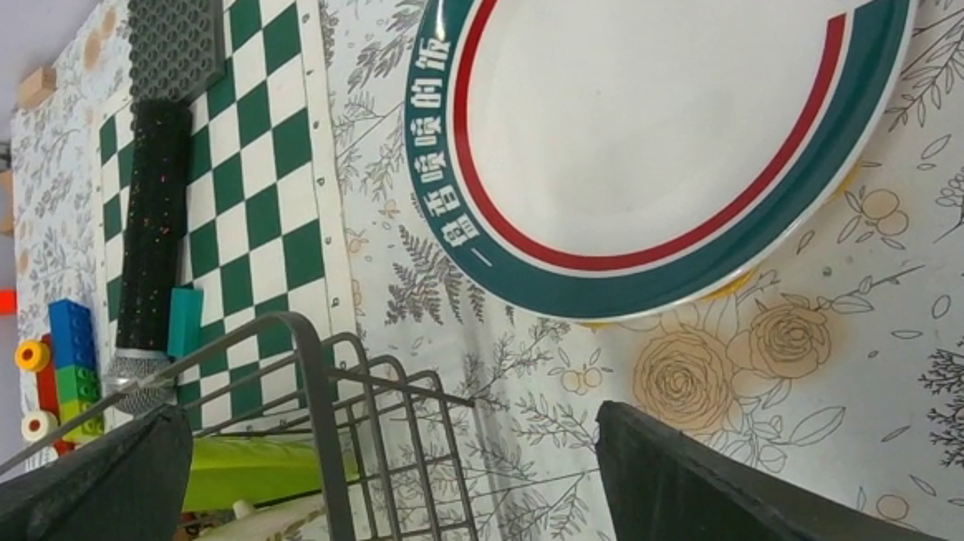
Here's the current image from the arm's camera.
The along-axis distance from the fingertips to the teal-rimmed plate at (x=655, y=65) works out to 17.0 cm.
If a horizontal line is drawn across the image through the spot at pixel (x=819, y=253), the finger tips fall below it.
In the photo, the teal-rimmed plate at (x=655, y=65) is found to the right of the gripper.
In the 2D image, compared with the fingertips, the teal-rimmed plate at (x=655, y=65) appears higher.
